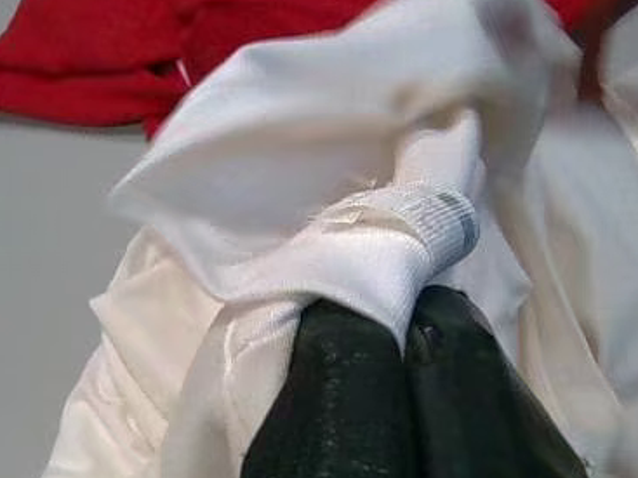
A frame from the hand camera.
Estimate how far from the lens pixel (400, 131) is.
About 0.12 m.

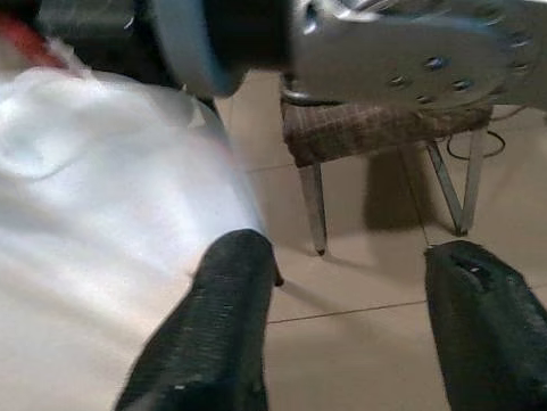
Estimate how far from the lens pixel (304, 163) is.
About 0.88 m.

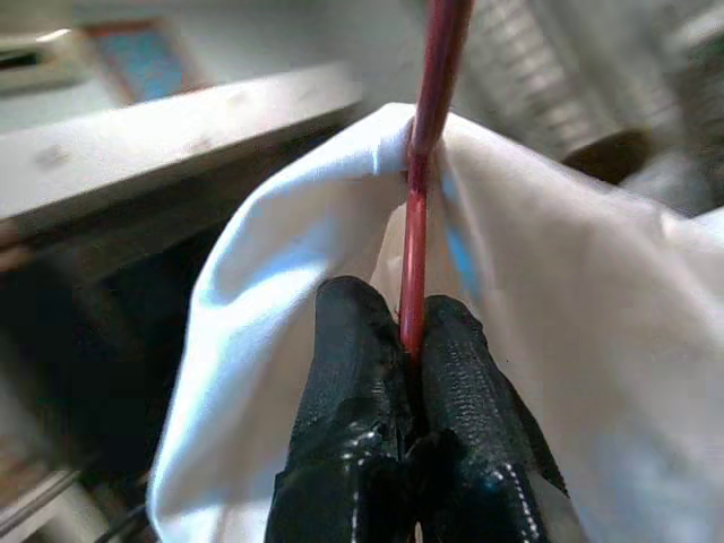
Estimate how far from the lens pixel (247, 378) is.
About 0.11 m.

